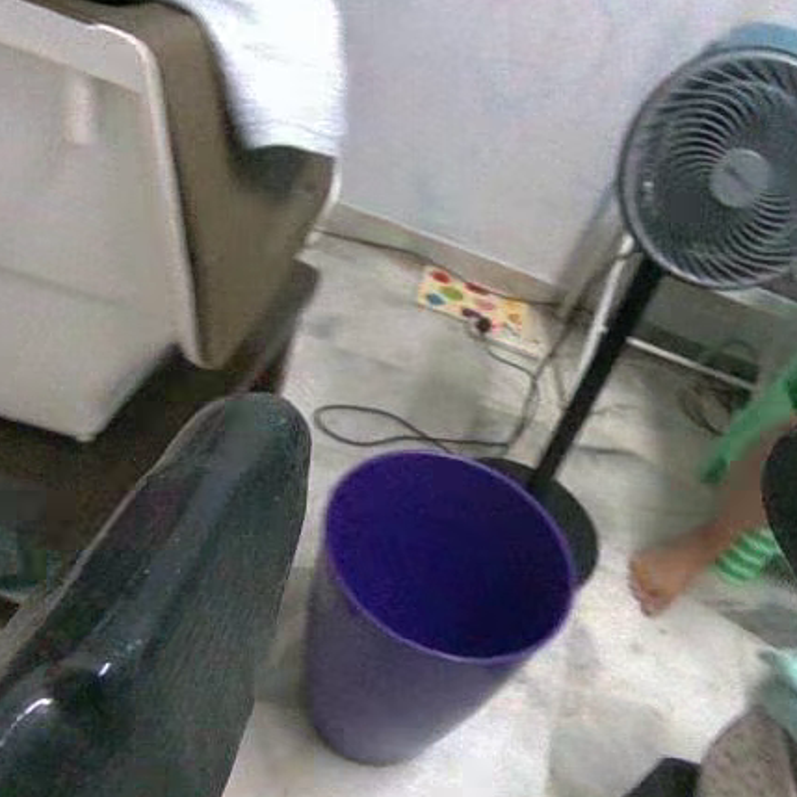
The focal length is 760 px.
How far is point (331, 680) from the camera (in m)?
0.814
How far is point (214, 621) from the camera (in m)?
0.068
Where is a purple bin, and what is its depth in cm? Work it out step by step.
Pixel: (478, 573)
Edge pixels: (413, 754), (466, 460)
Size in the image = √((466 − 413)² + (754 − 460)²) = 299 px
Actual size ≈ 34.6 cm
Distance = focal length × actual size ÷ size in the image = 760 × 34.6 ÷ 299 = 87.9 cm
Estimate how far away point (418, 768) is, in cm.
92.3
